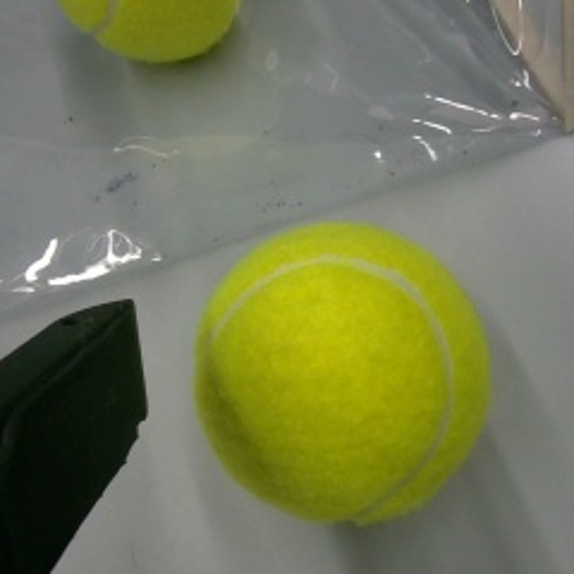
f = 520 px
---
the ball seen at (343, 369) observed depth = 8.9 cm
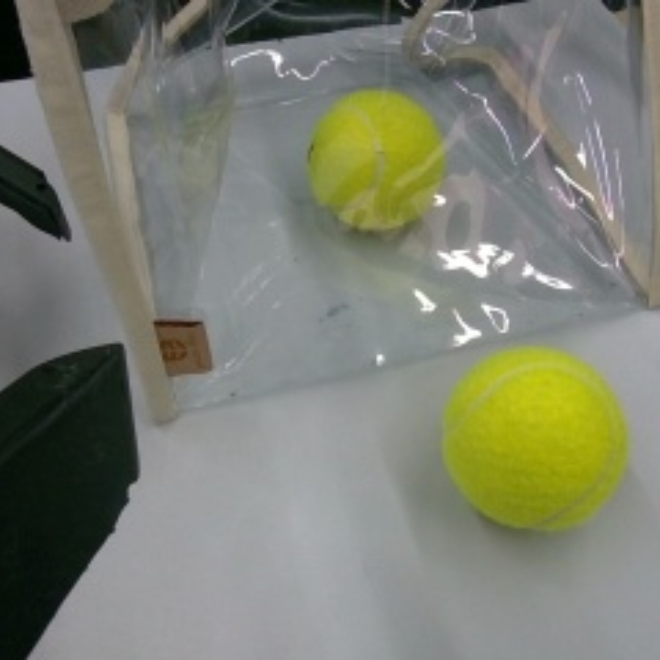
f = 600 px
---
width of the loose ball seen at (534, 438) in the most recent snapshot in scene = 6.4 cm
